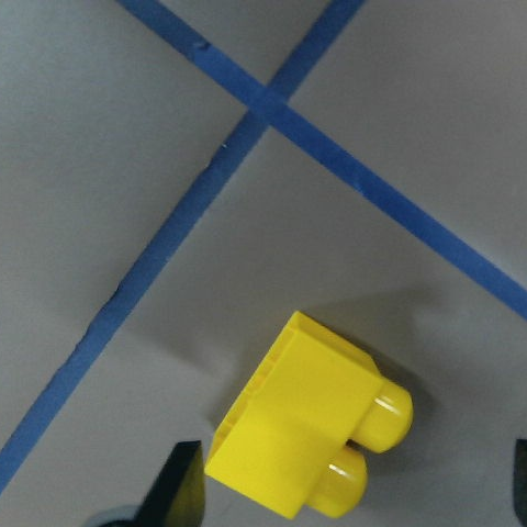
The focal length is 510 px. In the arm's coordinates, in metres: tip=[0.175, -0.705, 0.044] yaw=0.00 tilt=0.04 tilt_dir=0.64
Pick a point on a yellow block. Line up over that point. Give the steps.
Yellow block: at (316, 394)
Going straight down, the gripper lands at: (355, 422)
Gap right in the picture: about -0.013 m
Gap up in the picture: about 0.011 m
Picture right, in the arm's axes = (cos(yaw), sin(yaw)) = (cos(0.00), sin(0.00)) = (1.000, 0.000)
Picture up, in the arm's axes = (-sin(yaw), cos(yaw)) = (0.000, 1.000)
Move = gap right * picture right + gap up * picture up = -0.013 * (1.000, 0.000) + 0.011 * (0.000, 1.000) = (-0.013, 0.011) m
Target = tip + move = (0.175, -0.705) + (-0.013, 0.011) = (0.162, -0.694) m
Length of the move = sqrt((-0.013)^2 + 0.011^2) = 0.017 m
Already lined up (within 0.02 m)? 0.017 < 0.02, so yes
